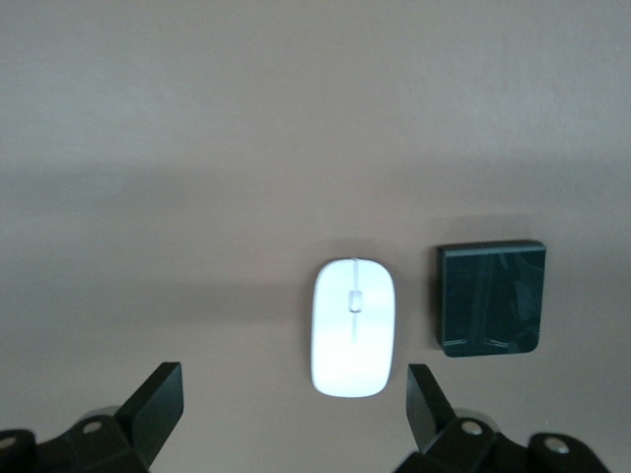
**Question:** Tell me how far it is between pixel column 554, row 142 and pixel column 373, row 221. I need it in mm.
**Answer:** Close to 134 millimetres.

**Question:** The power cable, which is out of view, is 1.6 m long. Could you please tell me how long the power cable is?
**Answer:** It is 1.6 m long.

**Question:** Estimate the distance from the camera to pixel column 379, row 51. I need it in mm.
**Answer:** 246 millimetres from the camera.

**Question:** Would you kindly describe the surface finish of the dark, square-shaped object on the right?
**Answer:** Its top is smooth and glossy, with faint reflections on it.

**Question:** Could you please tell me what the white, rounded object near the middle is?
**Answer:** A computer mouse.

**Question:** Distance from the white mouse seen at column 353, row 327 to pixel column 72, row 260? I need it in mm.
**Answer:** They're about 213 millimetres apart.

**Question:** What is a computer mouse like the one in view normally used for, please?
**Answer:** It is normally used to move a pointer and click on things on a computer screen.

**Question:** How far back from the lens is the white mouse seen at column 353, row 327? I need it in mm.
**Answer:** The depth is 267 millimetres.

